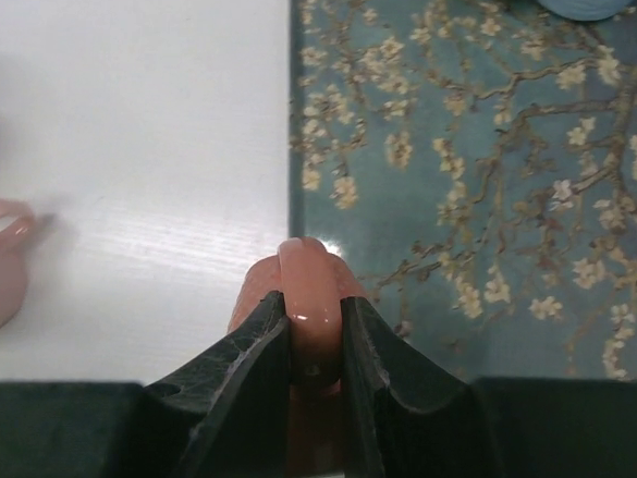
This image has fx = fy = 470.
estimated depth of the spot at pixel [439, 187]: 0.368 metres.
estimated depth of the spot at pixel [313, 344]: 0.120 metres.
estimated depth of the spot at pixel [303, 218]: 0.367 metres.
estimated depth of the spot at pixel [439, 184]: 0.368 metres.
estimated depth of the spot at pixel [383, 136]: 0.373 metres.
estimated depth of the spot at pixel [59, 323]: 0.361 metres.
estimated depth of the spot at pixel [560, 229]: 0.364 metres.
